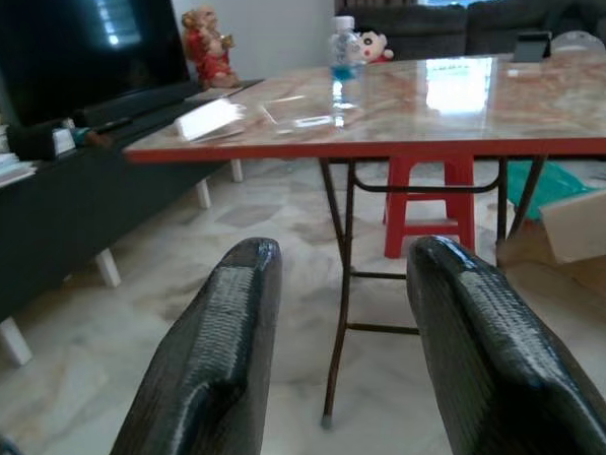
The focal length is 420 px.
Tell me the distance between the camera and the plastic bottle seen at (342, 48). 67.7 cm.
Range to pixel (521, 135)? 45.1 cm.
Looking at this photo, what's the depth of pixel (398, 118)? 57.9 cm.
